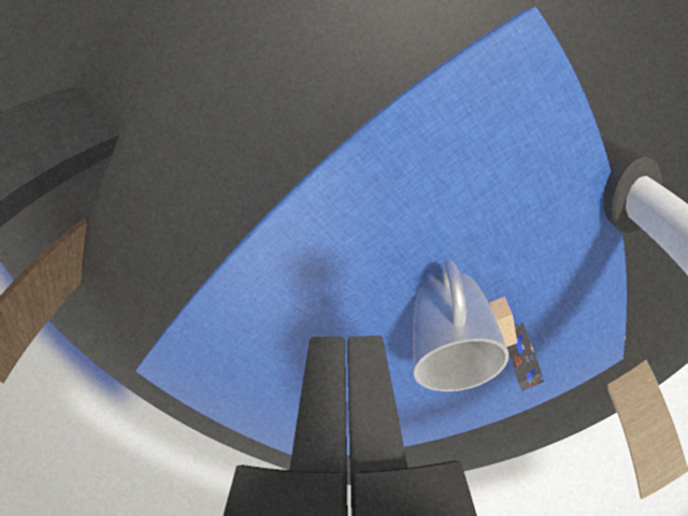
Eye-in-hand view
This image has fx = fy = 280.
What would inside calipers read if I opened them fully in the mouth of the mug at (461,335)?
3.2 inches
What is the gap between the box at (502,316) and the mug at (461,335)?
0.5 inches
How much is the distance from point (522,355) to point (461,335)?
6.2 inches
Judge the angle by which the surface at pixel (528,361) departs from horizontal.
90°
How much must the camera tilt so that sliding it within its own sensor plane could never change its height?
36°
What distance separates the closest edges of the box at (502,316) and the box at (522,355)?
0.3 inches
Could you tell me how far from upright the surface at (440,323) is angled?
2°
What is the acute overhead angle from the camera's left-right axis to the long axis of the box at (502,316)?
59°
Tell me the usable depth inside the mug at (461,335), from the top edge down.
3.5 inches
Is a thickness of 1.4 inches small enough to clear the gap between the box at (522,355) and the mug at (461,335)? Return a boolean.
true
